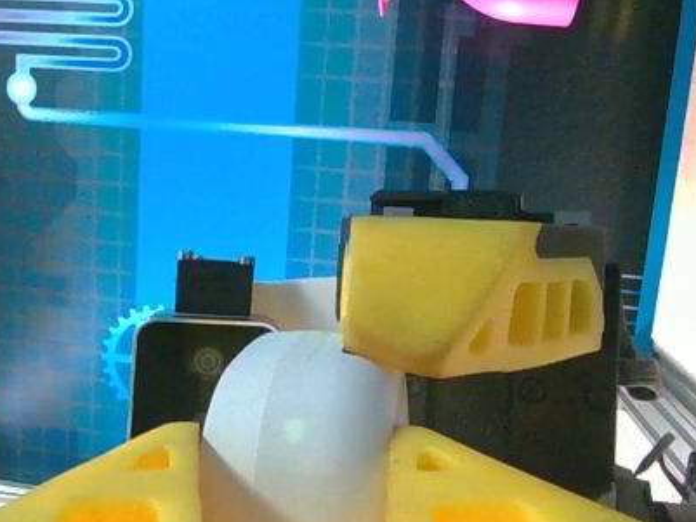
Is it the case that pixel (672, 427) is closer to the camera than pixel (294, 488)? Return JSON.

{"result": false}

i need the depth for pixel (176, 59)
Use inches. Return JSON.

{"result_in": 31.0}

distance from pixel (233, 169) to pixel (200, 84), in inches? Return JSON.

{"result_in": 4.3}

